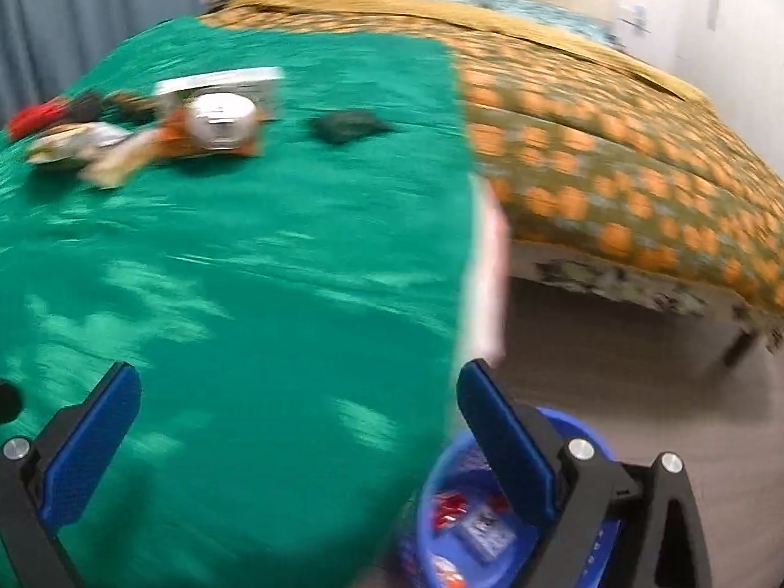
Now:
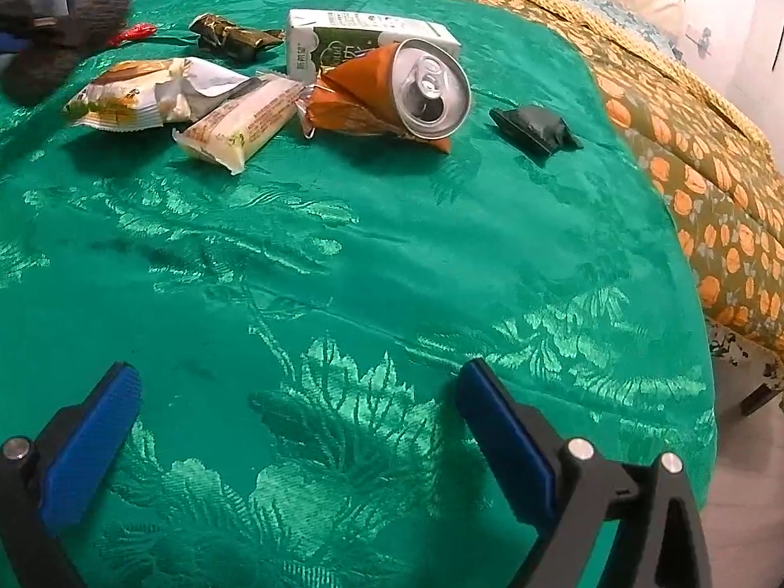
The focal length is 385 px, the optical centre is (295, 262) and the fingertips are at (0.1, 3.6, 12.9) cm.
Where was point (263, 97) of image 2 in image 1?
[135, 142]
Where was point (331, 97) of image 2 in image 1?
[171, 136]
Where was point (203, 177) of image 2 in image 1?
[99, 194]
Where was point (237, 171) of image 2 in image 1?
[116, 188]
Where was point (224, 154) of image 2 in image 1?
[107, 178]
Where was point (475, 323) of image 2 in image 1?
[225, 244]
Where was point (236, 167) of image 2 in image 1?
[115, 186]
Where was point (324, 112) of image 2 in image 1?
[169, 146]
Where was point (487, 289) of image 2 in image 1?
[241, 225]
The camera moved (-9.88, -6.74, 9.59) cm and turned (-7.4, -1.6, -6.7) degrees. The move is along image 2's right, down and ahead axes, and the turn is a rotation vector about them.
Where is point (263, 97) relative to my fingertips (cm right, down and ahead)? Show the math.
Match in image 1: (135, 142)
Lens distortion: too large to triangulate
Estimated depth ≈ 18.8 cm
Right of the camera ≈ -1.7 cm
Down from the camera ≈ -8.6 cm
Offset = (right, down, depth) - fingertips = (-1.7, -8.6, 18.8) - (0.1, 3.6, 12.9) = (-1.8, -12.2, 5.9) cm
Would the fingertips close on that exact spot? no
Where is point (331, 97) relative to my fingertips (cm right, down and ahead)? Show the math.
Match in image 1: (171, 136)
Lens distortion: too large to triangulate
Estimated depth ≈ 18.2 cm
Right of the camera ≈ 1.8 cm
Down from the camera ≈ -8.4 cm
Offset = (right, down, depth) - fingertips = (1.8, -8.4, 18.2) - (0.1, 3.6, 12.9) = (1.7, -12.0, 5.3) cm
Would the fingertips close on that exact spot? no
